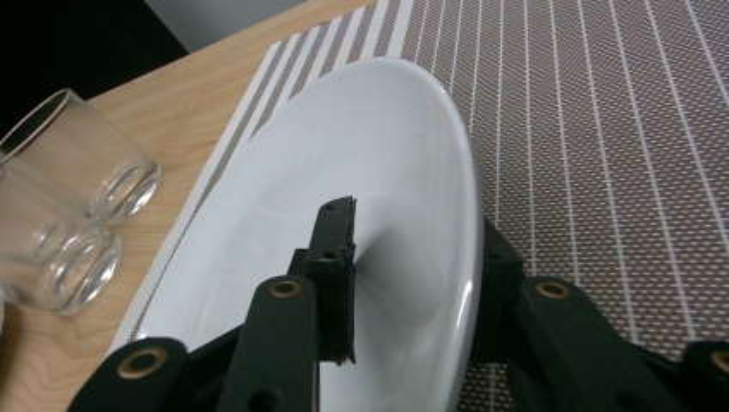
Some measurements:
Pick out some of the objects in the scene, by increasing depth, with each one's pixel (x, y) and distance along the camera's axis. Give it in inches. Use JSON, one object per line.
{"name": "striped woven placemat", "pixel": [599, 131], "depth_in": 5.7}
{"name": "clear drinking glass", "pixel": [55, 258], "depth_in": 9.0}
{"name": "clear drinking glass", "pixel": [64, 138], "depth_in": 9.7}

